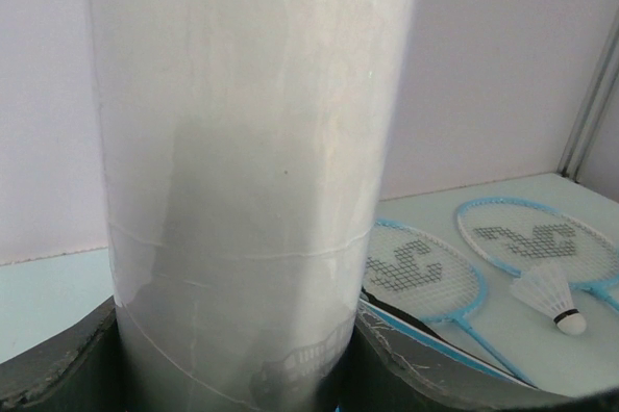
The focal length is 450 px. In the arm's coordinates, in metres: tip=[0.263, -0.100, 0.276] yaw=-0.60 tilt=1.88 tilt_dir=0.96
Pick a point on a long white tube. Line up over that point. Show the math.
Long white tube: pixel (249, 81)
Where the gripper would land: below the picture
Offset right in the picture ~ 0.006 m
Offset up in the picture ~ -0.047 m, after correcting for the viewing angle (in raw pixels, the point is above the landing spot)
Picture right, in the arm's axes = (cos(yaw), sin(yaw)) = (cos(-0.60), sin(-0.60)) = (0.825, -0.565)
Picture up, in the arm's axes = (-sin(yaw), cos(yaw)) = (0.565, 0.825)
Move = offset right * picture right + offset up * picture up = 0.006 * (0.825, -0.565) + (-0.047) * (0.565, 0.825) = (-0.022, -0.042) m
New position = tip + move = (0.263, -0.100) + (-0.022, -0.042) = (0.241, -0.142) m
Length of the move = sqrt((-0.022)**2 + (-0.042)**2) = 0.047 m
Lined up before moving (within 0.02 m)? 0.047 >= 0.02, so no
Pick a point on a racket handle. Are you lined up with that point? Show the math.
Racket handle: pixel (461, 323)
Where the gripper would land: below the picture
Offset right in the picture ~ 0.240 m
Offset up in the picture ~ 0.262 m
Picture right, in the arm's axes = (cos(yaw), sin(yaw)) = (cos(-0.60), sin(-0.60)) = (0.825, -0.565)
Picture up, in the arm's axes = (-sin(yaw), cos(yaw)) = (0.565, 0.825)
Move = offset right * picture right + offset up * picture up = 0.240 * (0.825, -0.565) + 0.262 * (0.565, 0.825) = (0.346, 0.081) m
New position = tip + move = (0.263, -0.100) + (0.346, 0.081) = (0.609, -0.019) m
Length of the move = sqrt(0.346**2 + 0.081**2) = 0.355 m
Lined up (within 0.02 m)? 0.355 >= 0.02, so no
